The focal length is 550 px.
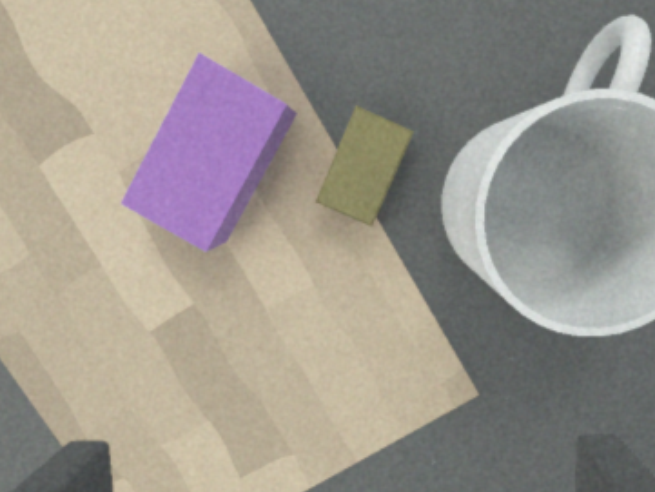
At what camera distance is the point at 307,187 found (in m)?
0.286

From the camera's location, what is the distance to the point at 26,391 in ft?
1.019

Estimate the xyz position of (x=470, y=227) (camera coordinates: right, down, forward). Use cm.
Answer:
(5.3, -0.7, 20.2)

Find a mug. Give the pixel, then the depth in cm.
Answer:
(588, 200), 27.3 cm

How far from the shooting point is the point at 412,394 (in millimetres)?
295

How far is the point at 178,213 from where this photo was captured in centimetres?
25.5

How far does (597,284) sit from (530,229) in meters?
0.048

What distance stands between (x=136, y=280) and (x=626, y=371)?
0.265 m

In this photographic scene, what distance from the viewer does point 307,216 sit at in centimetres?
28.7

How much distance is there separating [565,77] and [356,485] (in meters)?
0.243

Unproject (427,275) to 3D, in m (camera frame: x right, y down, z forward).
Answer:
(0.052, 0.015, 0.288)

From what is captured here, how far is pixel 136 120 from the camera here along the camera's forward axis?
0.944 ft

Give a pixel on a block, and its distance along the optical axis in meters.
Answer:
[363,166], 0.257 meters

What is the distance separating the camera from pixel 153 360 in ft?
0.995

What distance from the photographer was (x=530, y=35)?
10.60 inches
